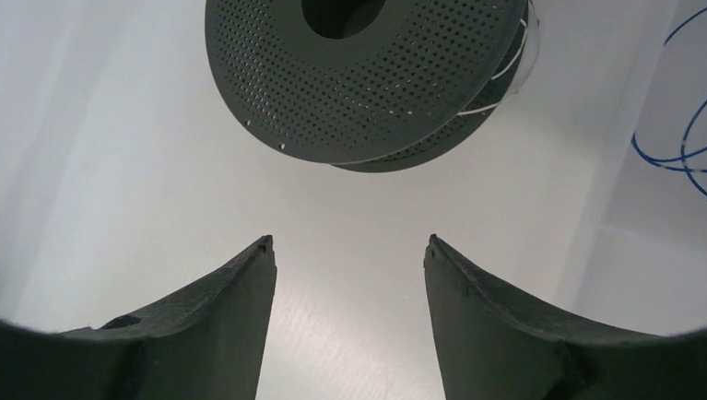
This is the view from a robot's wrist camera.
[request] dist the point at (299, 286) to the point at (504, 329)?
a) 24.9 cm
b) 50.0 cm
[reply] a
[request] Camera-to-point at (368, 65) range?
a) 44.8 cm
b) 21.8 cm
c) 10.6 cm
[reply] b
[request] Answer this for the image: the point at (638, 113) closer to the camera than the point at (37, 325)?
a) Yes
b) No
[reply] a
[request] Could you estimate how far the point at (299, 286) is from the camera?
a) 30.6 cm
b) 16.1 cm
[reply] a
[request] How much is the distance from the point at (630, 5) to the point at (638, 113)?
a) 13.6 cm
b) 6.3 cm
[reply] b
